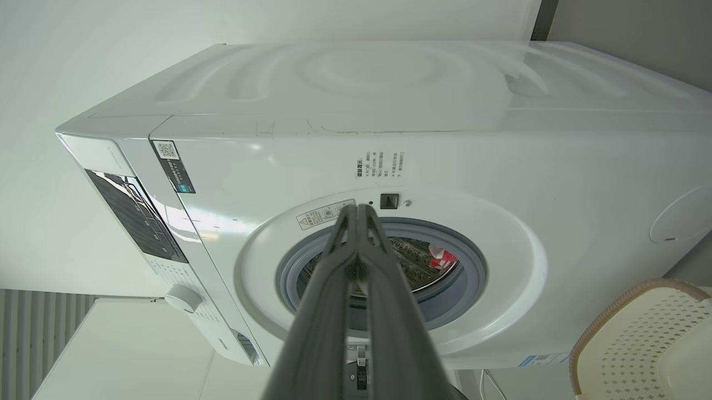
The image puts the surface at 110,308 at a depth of 134.1 centimetres.
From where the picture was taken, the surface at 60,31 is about 67.5 centimetres away.
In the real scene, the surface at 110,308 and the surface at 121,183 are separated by 153.4 centimetres, point to point.
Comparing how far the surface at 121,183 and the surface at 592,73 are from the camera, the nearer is the surface at 121,183.
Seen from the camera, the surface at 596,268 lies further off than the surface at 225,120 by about 10.6 centimetres.
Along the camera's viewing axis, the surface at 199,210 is 32.3 centimetres out.
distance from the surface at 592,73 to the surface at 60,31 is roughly 120.8 centimetres
